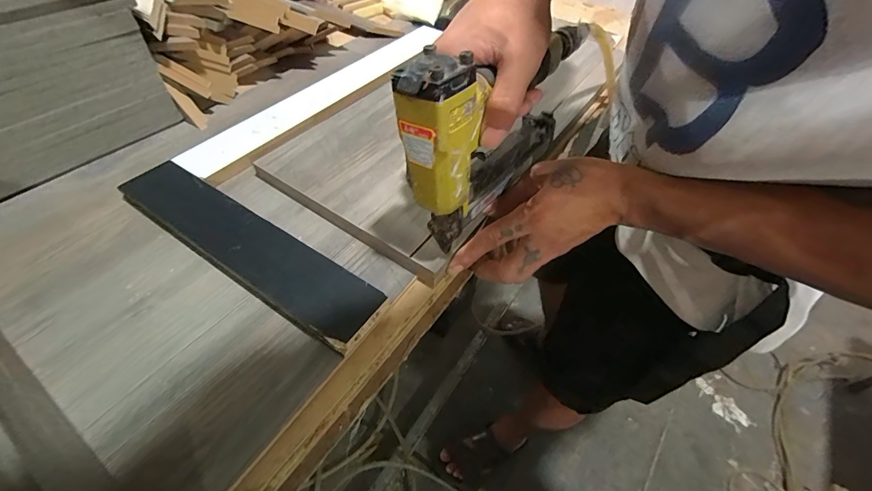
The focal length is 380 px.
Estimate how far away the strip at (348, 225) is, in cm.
35.9
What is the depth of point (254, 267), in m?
0.322
